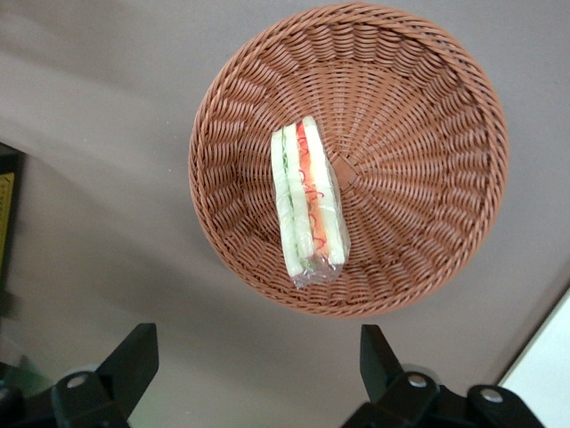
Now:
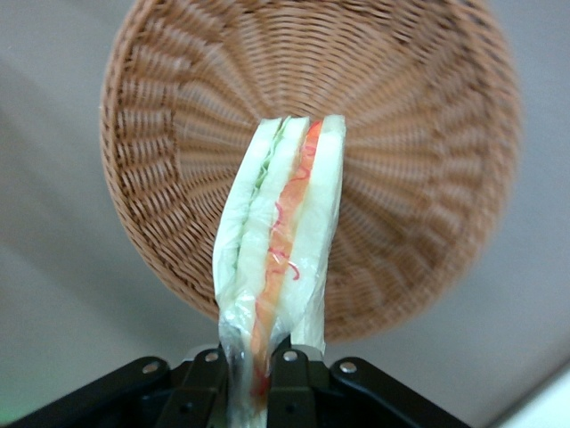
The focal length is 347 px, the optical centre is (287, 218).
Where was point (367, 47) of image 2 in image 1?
[380, 85]
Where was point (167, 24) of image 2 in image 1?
[230, 101]
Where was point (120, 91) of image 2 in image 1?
[203, 157]
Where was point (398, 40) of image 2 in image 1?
[403, 76]
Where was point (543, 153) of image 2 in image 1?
[520, 134]
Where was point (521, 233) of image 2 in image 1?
[517, 194]
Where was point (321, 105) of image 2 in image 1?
[355, 134]
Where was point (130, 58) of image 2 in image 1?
[207, 132]
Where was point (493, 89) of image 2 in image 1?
[482, 105]
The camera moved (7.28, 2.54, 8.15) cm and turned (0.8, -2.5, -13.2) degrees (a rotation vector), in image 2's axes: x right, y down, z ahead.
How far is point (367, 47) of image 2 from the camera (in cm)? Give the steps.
Match in image 1: (380, 85)
Lens distortion: small
With the camera's turn undone = (380, 85) rotated by (-0.8, 2.5, 13.2) degrees = (424, 115)
Parallax in y = 115 − 47 = 68 px
Pixels from centre = 115 − 218 = -103 px
Depth = (focal length × move down − pixels from centre × move ahead) / parallax = (347 × 2.54 − (-103) × 8.15) / 68 = (881.38 − (-839.45)) / 68 = 1720.83 / 68 = 25.3 cm
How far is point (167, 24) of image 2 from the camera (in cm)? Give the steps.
Match in image 1: (230, 101)
Lens distortion: small
With the camera's turn undone = (230, 101) rotated by (-0.8, 2.5, 13.2) degrees = (273, 99)
Parallax in x = 273 − 167 = 106 px
Pixels from centre = 273 − 287 = -14 px
Depth = (focal length × move right − pixels from centre × move ahead) / parallax = (347 × 7.28 − (-14) × 8.15) / 106 = (2526.16 − (-114.1)) / 106 = 2640.26 / 106 = 24.9 cm
